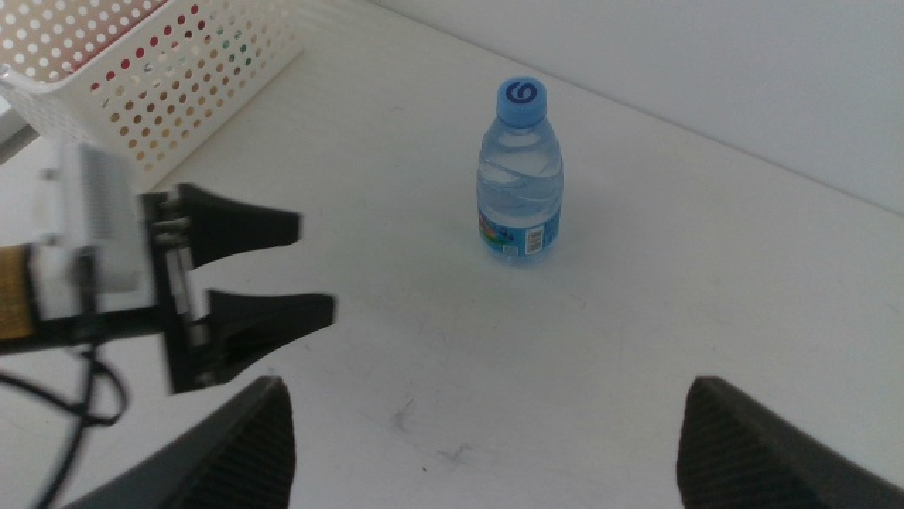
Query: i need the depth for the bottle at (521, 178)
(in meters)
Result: 0.430 meters from the camera.
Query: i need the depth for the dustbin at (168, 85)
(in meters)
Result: 0.541 meters from the camera.
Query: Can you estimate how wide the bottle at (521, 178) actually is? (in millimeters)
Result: Looks like 59 millimeters.
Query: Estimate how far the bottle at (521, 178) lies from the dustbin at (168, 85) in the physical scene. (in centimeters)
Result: About 32.0 centimeters apart.
